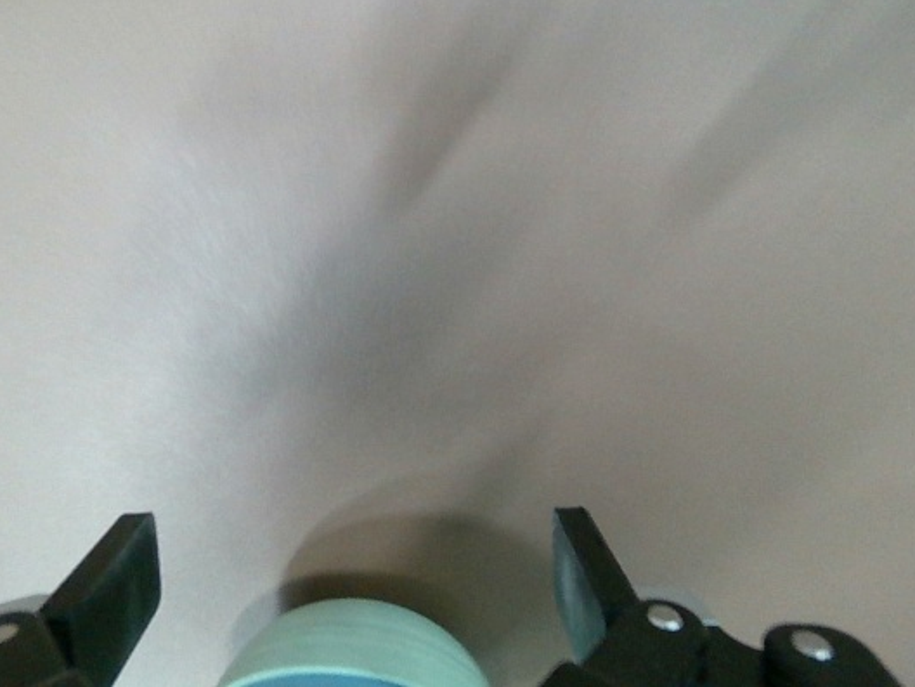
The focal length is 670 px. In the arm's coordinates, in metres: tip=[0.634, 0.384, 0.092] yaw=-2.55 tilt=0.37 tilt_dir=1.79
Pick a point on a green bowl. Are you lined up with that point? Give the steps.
Green bowl: pixel (350, 642)
Going straight down, the gripper lands at: (403, 332)
Error right in the picture ≈ -0.017 m
Error up in the picture ≈ -0.120 m
Picture right, in the arm's axes = (cos(yaw), sin(yaw)) = (cos(-2.55), sin(-2.55)) = (-0.830, -0.558)
Picture up, in the arm's axes = (-sin(yaw), cos(yaw)) = (0.558, -0.830)
Move = error right × picture right + error up × picture up = -0.017 × (-0.830, -0.558) + (-0.120) × (0.558, -0.830) = (-0.053, 0.109) m
New position = tip + move = (0.634, 0.384) + (-0.053, 0.109) = (0.581, 0.493) m
Distance to move = √((-0.053)² + 0.109²) = 0.121 m
Lined up (within 0.02 m)? 0.121 ≥ 0.02, so no
